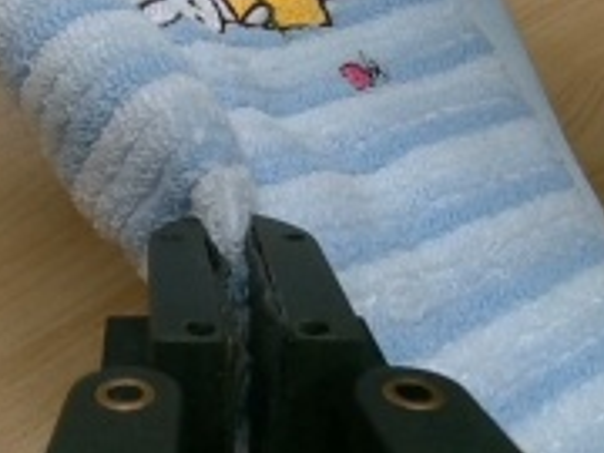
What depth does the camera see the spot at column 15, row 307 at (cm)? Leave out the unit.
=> 17.0
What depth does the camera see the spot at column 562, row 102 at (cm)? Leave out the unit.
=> 29.0
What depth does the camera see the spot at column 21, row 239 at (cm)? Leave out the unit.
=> 18.3
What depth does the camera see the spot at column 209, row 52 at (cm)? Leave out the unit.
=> 17.6
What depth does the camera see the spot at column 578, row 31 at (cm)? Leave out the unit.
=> 32.9
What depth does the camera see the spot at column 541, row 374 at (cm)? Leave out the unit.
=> 16.9
